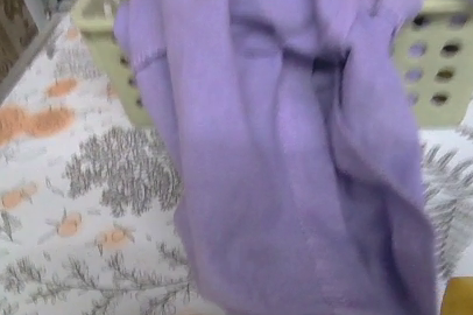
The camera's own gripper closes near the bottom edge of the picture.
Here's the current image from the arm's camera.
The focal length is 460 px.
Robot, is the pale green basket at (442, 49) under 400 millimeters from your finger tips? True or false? True
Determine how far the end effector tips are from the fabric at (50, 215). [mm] Looks like 179 millimeters.
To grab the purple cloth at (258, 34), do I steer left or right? Right, I think.
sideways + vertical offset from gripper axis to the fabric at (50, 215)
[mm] To center the fabric at (50, 215) on the tool axis, the gripper moves 89 millimeters left and 77 millimeters down.
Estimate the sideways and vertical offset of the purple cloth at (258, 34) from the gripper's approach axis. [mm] Move the gripper 17 millimeters right and 29 millimeters up.
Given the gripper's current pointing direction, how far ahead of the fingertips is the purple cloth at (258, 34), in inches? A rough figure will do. 4 inches or so.
